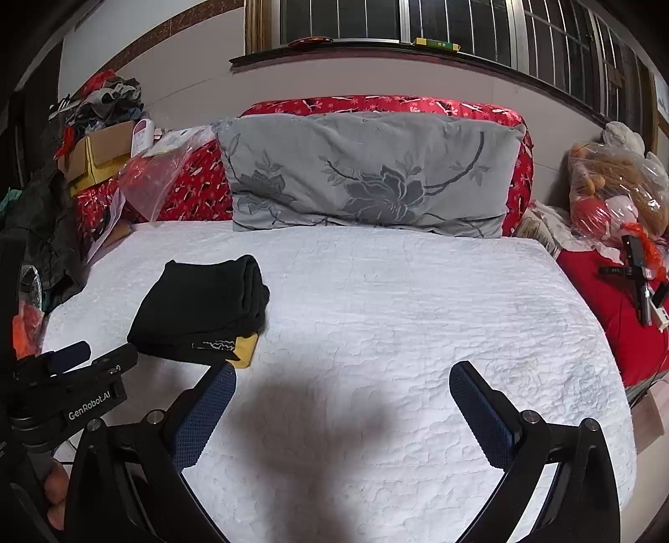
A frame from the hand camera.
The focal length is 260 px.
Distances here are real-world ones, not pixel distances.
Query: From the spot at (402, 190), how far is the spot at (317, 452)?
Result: approx. 0.442 metres
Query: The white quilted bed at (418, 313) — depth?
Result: approx. 0.320 metres
